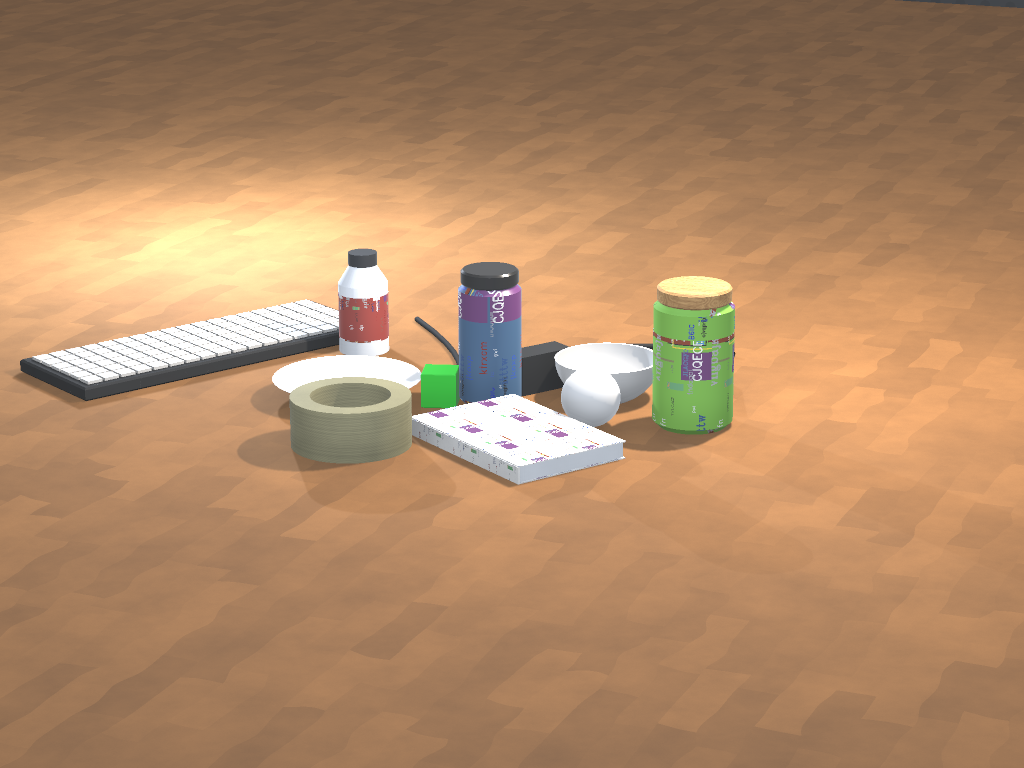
(1) If you stretched a string from the spot at column 233, row 225 straight to the jar seen at column 489, row 331, how long would it be? Roughly is fine.
Solution: Roughly 3 feet in a straight line.
(2) Is it the cube seen at column 440, row 386 or the spot at column 933, row 23 that's closer to the camera?
Solution: Pretty sure it's the cube seen at column 440, row 386.
(3) How far away does the jar seen at column 489, row 331 sit from the point where this was shot? Roughly is fine.
Solution: I'd say 8 feet.
(4) how far away is the bottle seen at column 363, row 306 from the camera in this shot
Roughly is fine.
Solution: Approximately 9 feet.
